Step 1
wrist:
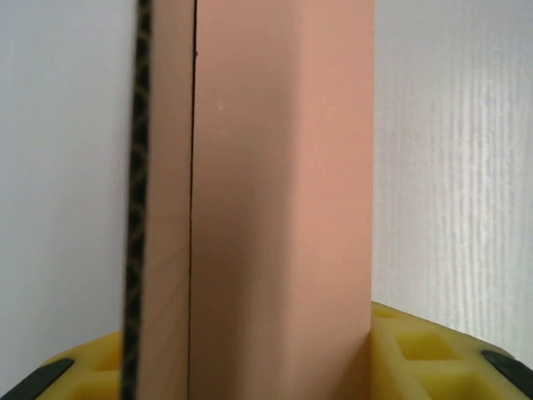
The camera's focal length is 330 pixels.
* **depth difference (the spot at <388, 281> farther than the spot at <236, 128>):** 4.4 in.
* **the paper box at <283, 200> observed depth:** 2.7 in.
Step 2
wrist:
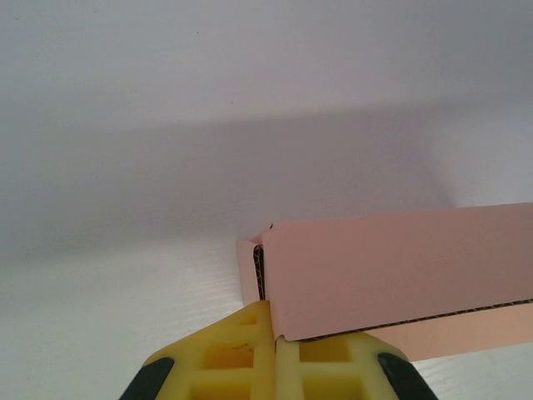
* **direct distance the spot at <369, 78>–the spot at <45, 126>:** 8.0 in.
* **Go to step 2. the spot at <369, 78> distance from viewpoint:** 8.7 in.
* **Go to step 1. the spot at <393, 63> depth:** 7.2 in.
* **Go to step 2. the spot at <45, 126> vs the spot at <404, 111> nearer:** The spot at <45, 126>.
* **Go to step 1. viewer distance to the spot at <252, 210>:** 2.7 in.
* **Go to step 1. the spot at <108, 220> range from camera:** 8.2 in.
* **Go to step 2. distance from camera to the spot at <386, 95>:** 8.7 in.
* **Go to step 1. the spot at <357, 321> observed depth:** 2.8 in.
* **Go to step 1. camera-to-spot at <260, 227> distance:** 2.7 in.
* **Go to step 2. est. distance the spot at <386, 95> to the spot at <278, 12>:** 3.6 in.
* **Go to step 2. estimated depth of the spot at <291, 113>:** 8.2 in.
